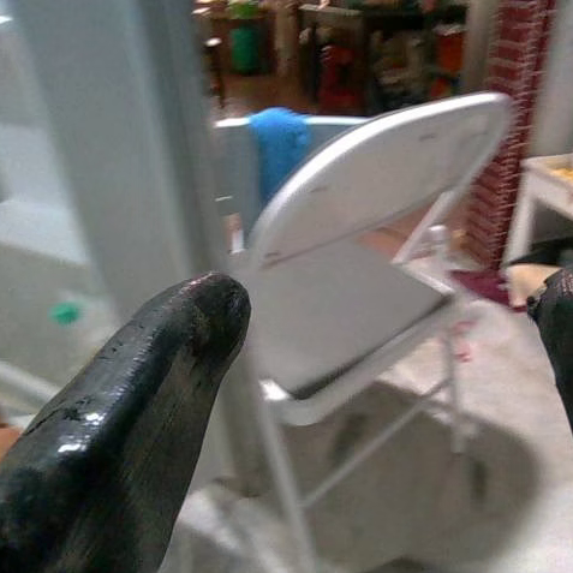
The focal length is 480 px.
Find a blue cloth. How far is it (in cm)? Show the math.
Pixel: (280, 132)
Endpoints: (259, 157), (308, 149)
Apparent size = sqrt((308 - 259)**2 + (157 - 149)**2) = 50 px
True size ~ 9.7 cm
Distance from the camera = focal length * true size / apparent size = 480 * 9.7 / 50 = 93.1 cm
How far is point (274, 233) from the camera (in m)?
0.46
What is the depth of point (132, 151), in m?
0.41
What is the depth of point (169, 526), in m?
0.07
